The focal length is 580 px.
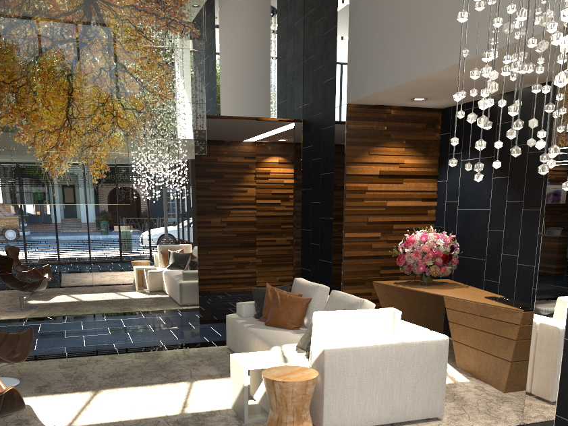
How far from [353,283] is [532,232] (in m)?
2.16

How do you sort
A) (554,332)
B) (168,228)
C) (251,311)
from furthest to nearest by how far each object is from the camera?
(168,228), (251,311), (554,332)

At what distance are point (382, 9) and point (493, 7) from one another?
1773 millimetres

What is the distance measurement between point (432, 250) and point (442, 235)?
0.21 metres

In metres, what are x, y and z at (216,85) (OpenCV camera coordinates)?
(-0.89, -1.62, 8.10)

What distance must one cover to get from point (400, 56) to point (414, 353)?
3.17m

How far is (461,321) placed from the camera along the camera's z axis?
575 centimetres

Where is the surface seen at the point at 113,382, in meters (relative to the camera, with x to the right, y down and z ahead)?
(-1.61, 1.58, 5.26)

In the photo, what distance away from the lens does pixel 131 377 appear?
5.44 m

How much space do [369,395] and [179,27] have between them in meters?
4.77

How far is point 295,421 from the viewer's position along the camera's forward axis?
3732 millimetres

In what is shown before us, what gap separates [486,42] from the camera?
4.97m

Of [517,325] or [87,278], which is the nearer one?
[517,325]

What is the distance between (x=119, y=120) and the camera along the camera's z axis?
678cm

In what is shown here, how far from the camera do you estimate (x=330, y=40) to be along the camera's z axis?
25.2 feet

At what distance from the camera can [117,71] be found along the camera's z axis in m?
6.78

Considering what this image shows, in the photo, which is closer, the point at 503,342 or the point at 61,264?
the point at 503,342

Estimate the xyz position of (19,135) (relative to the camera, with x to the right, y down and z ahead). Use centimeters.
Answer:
(-281, -80, 642)

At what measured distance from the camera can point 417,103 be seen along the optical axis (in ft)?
23.9

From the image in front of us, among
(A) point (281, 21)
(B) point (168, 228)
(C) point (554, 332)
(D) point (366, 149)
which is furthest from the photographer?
(A) point (281, 21)

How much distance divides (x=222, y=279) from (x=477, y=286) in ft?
18.1

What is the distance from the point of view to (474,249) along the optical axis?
273 inches

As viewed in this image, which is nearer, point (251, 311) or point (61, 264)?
point (251, 311)
